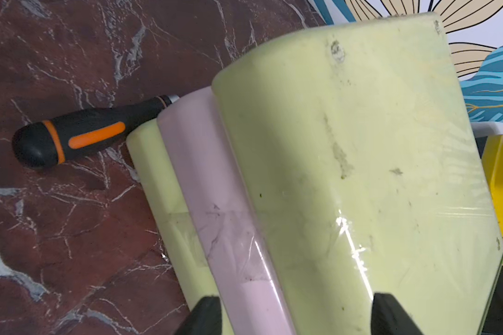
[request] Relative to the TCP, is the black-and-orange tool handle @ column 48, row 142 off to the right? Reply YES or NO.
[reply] NO.
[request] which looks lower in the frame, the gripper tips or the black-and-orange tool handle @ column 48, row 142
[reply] The gripper tips.
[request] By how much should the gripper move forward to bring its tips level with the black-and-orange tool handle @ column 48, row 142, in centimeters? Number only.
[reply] 13.3
